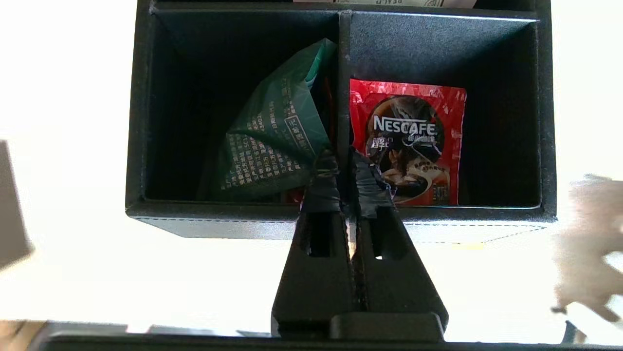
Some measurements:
distance camera point (x=352, y=17)
Answer in millimeters. A rough figure will do. Return JSON. Answer: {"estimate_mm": 174}
Camera-to-point (x=476, y=43) range (millimeters)? A rough figure will do. Return JSON. Answer: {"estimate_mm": 183}
Does the gap between the lens and point (x=274, y=14) exceed 300 mm? Return JSON. Answer: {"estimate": false}
Estimate the real-world distance between point (x=412, y=39) and point (x=410, y=37). Answer in millimeters. A rough figure will do. Return JSON. Answer: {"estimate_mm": 2}
Find out if point (x=302, y=32) is farther than 80 mm from the camera
Return JSON. Answer: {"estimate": true}
